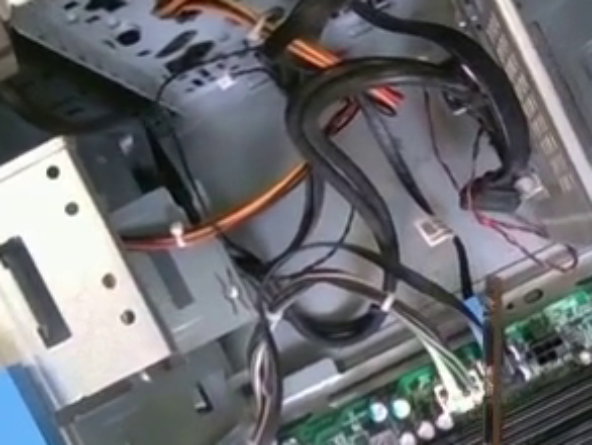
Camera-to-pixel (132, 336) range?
Approximately 20.8 cm.
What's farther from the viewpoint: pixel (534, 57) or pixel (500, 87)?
Pixel (500, 87), it's more distant.
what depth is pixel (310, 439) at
Pixel (310, 439) sits about 34.8 cm away.
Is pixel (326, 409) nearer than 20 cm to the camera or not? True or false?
False
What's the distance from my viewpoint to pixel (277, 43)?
28.3 cm from the camera.
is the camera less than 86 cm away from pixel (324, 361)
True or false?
True
